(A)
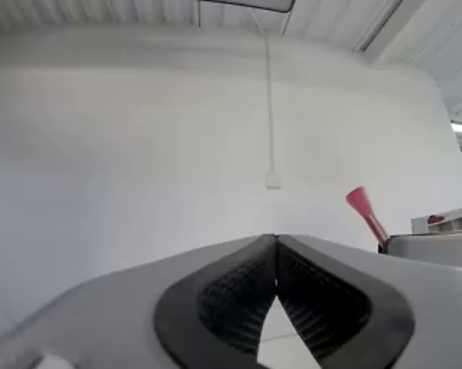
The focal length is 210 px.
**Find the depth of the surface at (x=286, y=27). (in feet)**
5.3 feet

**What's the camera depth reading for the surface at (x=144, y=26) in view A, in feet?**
5.4 feet

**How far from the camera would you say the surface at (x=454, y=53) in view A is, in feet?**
4.4 feet

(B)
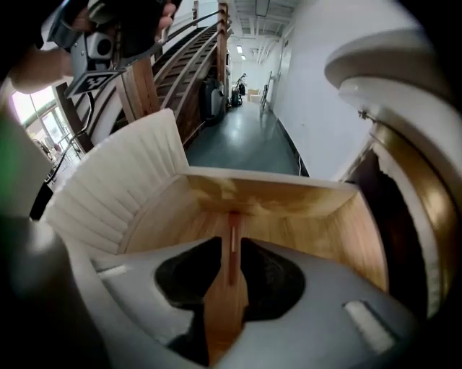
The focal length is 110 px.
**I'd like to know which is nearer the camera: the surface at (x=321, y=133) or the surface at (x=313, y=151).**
The surface at (x=321, y=133)

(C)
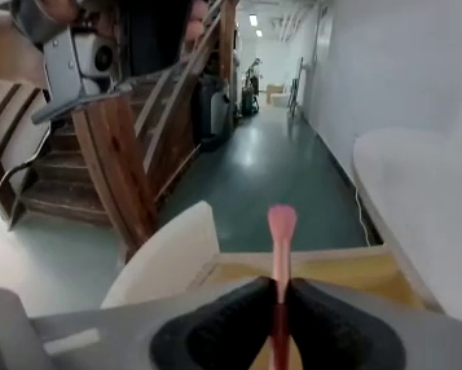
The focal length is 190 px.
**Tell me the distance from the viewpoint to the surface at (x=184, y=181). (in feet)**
5.6 feet

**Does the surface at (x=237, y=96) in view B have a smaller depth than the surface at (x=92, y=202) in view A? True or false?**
False

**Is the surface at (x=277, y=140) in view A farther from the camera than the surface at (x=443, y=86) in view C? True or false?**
True

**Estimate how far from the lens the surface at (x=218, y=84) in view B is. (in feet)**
4.8 feet

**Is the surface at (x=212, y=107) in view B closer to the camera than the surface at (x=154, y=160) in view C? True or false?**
False

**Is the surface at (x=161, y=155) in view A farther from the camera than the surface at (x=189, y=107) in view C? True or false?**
False

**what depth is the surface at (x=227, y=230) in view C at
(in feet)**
4.1 feet

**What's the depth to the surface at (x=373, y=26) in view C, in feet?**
3.4 feet

